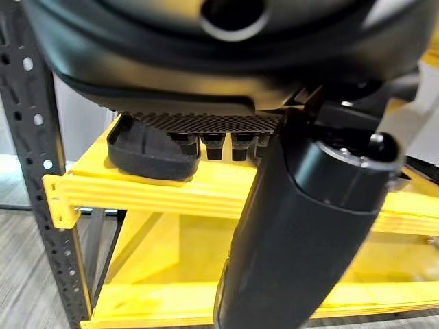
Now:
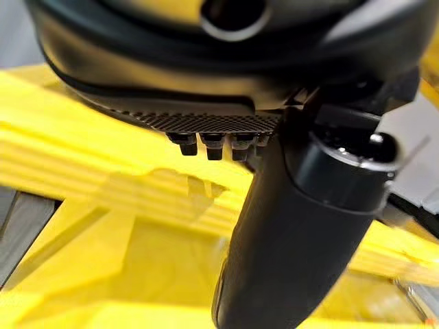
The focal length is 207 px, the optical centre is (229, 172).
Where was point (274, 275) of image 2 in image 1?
on the gripper
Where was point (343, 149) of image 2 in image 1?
on the gripper
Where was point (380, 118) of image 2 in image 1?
on the gripper
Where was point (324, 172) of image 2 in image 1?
on the gripper
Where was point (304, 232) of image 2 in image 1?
on the gripper
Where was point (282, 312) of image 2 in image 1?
on the gripper
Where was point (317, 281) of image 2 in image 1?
on the gripper
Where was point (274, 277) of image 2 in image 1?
on the gripper
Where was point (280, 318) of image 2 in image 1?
on the gripper
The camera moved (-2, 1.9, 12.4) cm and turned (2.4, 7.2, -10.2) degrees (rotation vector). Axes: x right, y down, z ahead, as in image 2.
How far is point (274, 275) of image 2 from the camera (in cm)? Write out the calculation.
In image 1: it moves with the camera, so can't triangulate
Depth by eye: about 7.2 cm
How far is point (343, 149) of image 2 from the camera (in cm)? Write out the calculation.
In image 1: it moves with the camera, so can't triangulate
Depth by eye: about 5.3 cm
